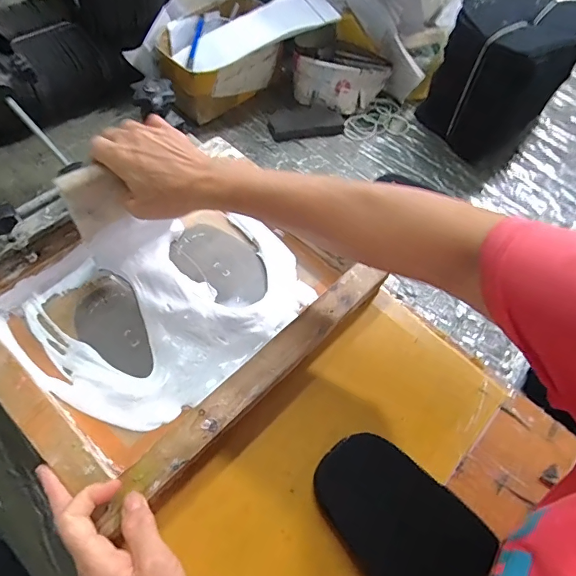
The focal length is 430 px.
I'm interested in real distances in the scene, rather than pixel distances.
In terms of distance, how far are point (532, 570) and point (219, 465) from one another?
0.236 metres

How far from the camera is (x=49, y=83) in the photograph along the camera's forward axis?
1.994 ft

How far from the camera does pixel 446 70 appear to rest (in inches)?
24.78

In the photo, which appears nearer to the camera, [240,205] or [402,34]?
[240,205]

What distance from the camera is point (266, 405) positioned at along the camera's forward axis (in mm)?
402

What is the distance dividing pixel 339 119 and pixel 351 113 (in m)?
0.029

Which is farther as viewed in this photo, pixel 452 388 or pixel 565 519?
pixel 452 388

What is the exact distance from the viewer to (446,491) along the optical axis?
36.8cm

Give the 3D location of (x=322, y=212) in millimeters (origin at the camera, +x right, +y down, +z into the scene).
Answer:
(26, -59, 338)

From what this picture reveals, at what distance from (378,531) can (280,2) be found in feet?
2.276

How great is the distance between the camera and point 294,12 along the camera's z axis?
645mm

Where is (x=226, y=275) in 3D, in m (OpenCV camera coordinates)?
(-0.068, -0.013, 0.463)

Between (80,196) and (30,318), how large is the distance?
0.451 ft

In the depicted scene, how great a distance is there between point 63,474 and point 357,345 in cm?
28.9

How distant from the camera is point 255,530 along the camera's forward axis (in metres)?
0.349

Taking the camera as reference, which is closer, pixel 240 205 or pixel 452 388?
pixel 240 205

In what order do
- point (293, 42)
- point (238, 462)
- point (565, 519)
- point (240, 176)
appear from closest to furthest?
1. point (565, 519)
2. point (240, 176)
3. point (238, 462)
4. point (293, 42)

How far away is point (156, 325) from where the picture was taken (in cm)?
41.6

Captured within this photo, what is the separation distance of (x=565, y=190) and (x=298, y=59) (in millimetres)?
434

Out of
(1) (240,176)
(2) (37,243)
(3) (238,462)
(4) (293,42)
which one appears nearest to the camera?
(1) (240,176)

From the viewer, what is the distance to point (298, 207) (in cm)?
34.0

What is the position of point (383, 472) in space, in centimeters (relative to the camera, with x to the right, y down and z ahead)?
(8.0, 15.6, 37.0)

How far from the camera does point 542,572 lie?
0.721ft
